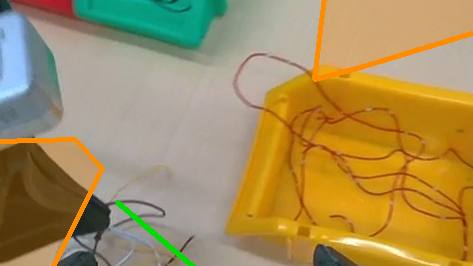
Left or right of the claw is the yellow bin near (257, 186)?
With respect to the fingers, the yellow bin near (257, 186) is located on the right.
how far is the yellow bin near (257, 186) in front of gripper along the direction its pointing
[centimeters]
Ignoring sideways offset, the yellow bin near (257, 186) is ahead of the fingertips along the approach axis by 14.8 centimetres.
